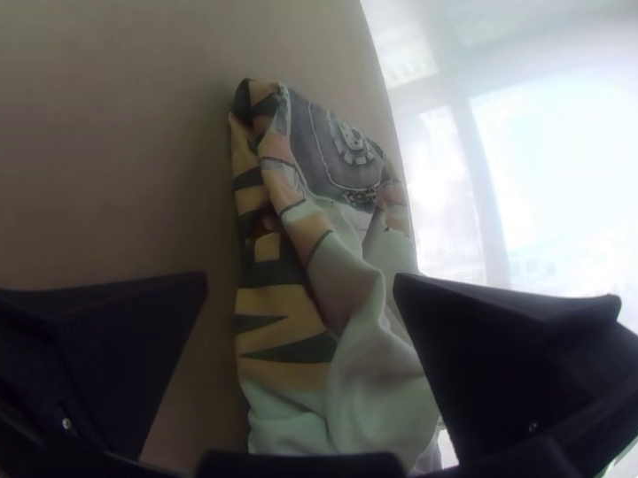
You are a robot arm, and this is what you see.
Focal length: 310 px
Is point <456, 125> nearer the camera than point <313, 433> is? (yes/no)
No

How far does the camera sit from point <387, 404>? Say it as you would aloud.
Thirteen centimetres

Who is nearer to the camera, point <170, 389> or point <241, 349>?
Point <170, 389>

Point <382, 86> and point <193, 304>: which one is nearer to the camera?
Point <193, 304>

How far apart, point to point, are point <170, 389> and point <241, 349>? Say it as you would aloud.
Four centimetres

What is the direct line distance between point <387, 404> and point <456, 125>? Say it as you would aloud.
Seventy-seven centimetres

